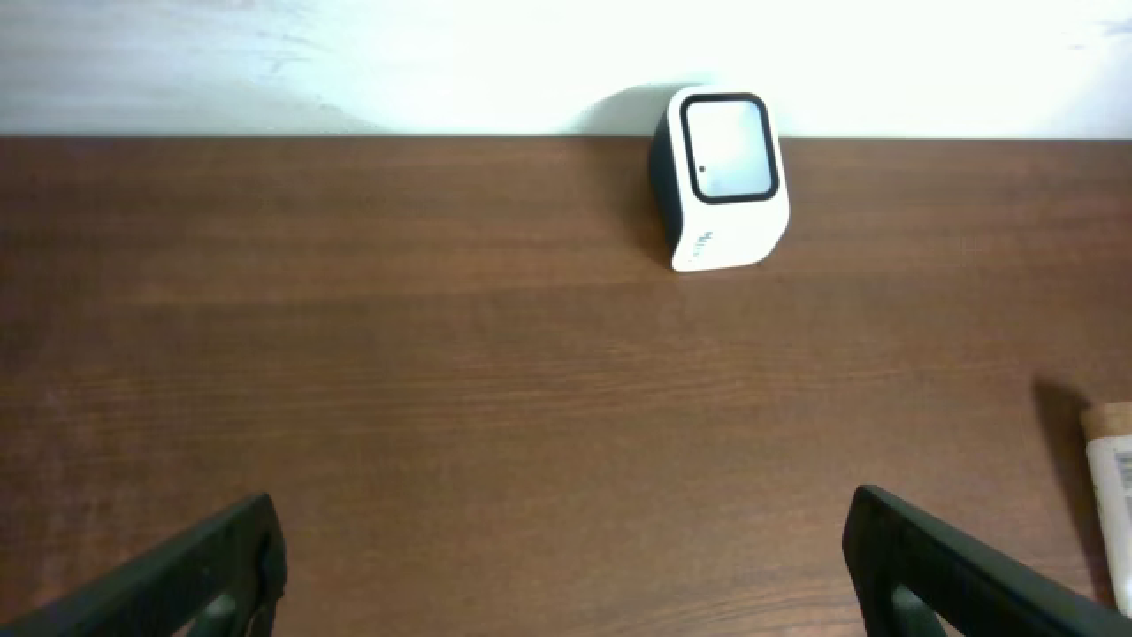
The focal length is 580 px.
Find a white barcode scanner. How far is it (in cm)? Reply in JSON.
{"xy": [717, 176], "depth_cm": 44.1}
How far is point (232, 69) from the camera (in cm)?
42.1
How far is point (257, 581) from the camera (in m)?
0.092
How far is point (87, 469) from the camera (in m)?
0.353
